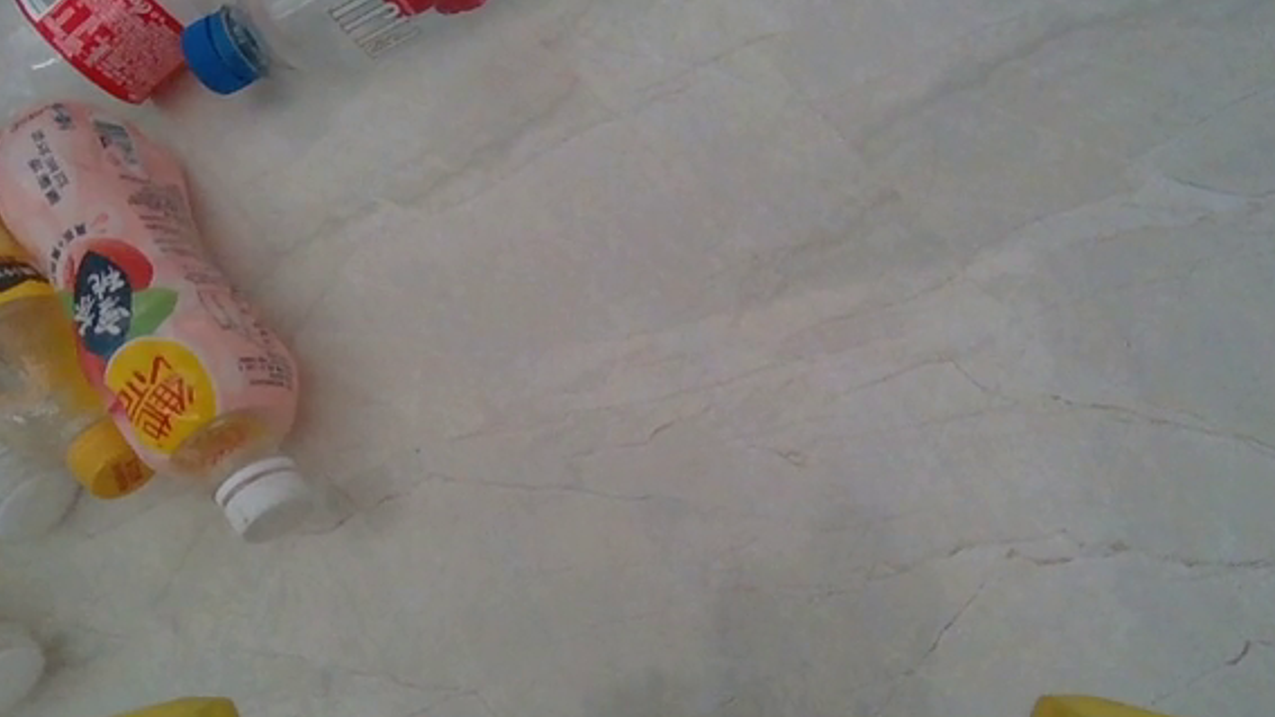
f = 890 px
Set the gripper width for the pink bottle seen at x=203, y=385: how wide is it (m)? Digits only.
0.060
